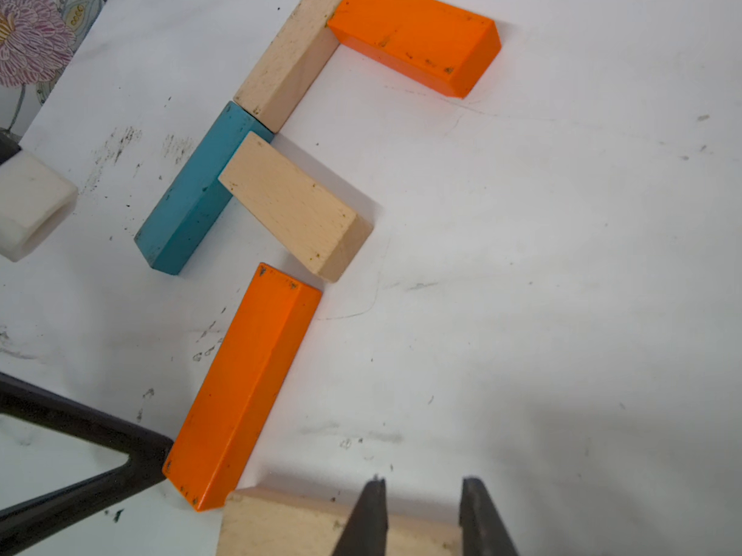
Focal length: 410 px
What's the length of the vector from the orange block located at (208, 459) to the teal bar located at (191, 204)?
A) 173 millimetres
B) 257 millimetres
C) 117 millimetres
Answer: C)
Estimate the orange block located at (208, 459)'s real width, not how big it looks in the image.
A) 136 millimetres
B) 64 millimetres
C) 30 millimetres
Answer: C)
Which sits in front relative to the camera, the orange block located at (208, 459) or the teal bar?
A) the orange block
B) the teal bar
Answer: A)
